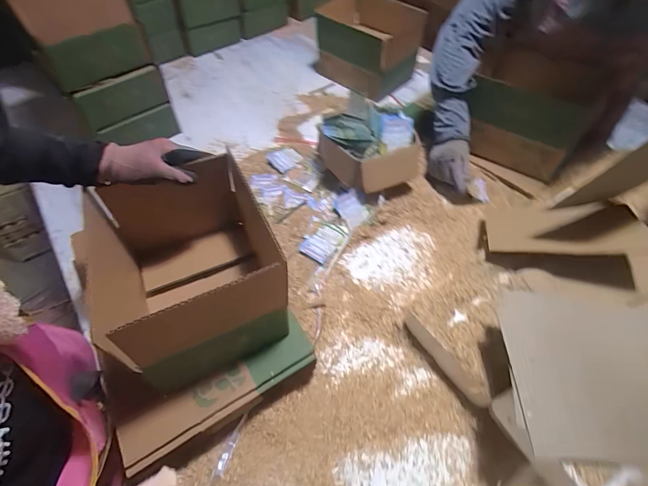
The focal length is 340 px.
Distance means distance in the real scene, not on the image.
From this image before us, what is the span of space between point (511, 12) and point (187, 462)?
1.008m

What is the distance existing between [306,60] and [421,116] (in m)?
0.447

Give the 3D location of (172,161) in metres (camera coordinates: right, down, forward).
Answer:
(-0.208, -0.113, 0.475)

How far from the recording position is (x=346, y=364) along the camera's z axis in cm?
58.8

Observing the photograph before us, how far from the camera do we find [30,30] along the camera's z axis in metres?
0.671

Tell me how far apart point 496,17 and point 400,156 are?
0.362m

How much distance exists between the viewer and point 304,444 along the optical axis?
0.515 m

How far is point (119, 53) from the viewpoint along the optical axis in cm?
76.3

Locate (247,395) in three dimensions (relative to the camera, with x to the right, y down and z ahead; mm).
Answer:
(-108, 214, 484)

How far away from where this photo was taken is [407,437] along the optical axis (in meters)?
0.523

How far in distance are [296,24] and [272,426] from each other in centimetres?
140.2

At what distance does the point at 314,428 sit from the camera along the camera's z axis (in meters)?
0.523

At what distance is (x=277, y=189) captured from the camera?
31.82 inches

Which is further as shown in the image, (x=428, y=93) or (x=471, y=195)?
(x=428, y=93)

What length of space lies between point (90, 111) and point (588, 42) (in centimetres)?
115.6

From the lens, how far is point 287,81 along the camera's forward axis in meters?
1.124

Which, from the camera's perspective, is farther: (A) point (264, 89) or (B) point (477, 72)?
(A) point (264, 89)

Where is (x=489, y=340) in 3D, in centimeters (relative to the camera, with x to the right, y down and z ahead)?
(25.7, 15.1, 53.5)

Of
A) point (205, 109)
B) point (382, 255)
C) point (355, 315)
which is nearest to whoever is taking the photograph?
point (355, 315)

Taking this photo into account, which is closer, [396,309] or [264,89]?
[396,309]

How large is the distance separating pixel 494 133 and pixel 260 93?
0.686m

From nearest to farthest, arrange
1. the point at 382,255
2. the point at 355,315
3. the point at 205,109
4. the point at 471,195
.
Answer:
1. the point at 355,315
2. the point at 382,255
3. the point at 471,195
4. the point at 205,109

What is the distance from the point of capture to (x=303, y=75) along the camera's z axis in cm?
112.7
